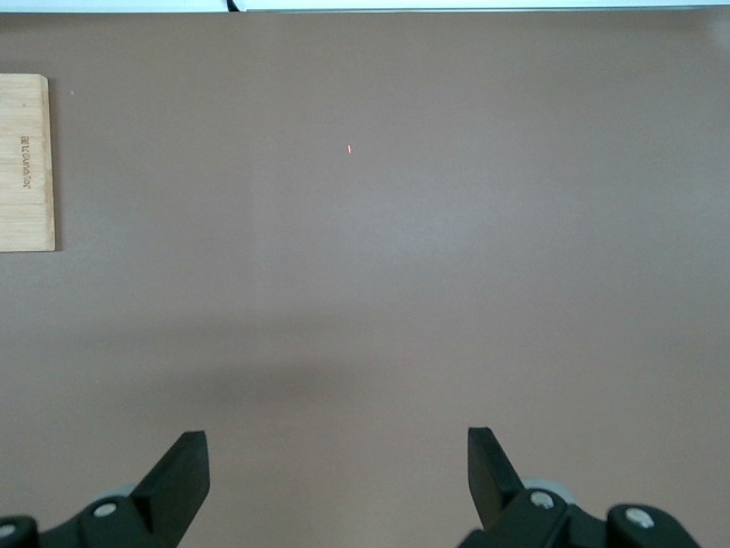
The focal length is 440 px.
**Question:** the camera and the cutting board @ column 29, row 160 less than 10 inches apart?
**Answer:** nope

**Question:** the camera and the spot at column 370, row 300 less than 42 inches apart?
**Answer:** yep

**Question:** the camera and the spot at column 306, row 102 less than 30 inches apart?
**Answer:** yep

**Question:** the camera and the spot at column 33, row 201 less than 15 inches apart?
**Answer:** nope

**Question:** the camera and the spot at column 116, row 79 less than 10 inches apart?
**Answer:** nope

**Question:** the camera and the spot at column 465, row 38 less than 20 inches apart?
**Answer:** nope

